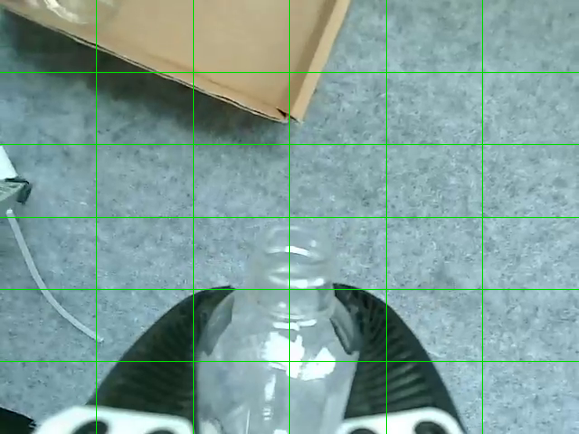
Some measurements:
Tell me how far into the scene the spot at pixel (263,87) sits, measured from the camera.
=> 0.208 meters
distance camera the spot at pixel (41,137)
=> 0.212 meters
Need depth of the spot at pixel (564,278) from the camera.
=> 0.250 meters
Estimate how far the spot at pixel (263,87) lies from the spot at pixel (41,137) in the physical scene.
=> 0.118 meters
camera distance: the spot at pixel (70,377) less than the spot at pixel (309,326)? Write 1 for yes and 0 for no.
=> 0
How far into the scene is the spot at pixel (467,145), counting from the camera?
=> 0.225 meters
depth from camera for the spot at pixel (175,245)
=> 0.232 meters
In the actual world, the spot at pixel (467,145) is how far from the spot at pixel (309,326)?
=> 0.161 meters
